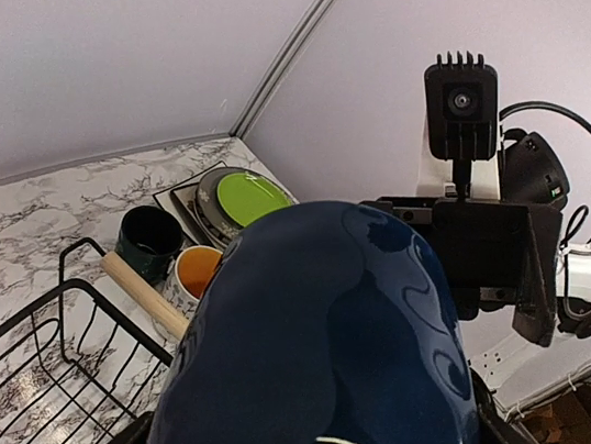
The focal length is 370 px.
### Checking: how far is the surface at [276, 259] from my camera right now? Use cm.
9.2 cm

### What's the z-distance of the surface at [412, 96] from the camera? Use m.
0.709 m

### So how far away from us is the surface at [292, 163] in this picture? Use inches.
35.7 in

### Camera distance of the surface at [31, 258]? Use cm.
42.0 cm

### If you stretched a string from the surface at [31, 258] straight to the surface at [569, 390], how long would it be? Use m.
1.072 m

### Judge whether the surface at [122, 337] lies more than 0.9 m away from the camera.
no

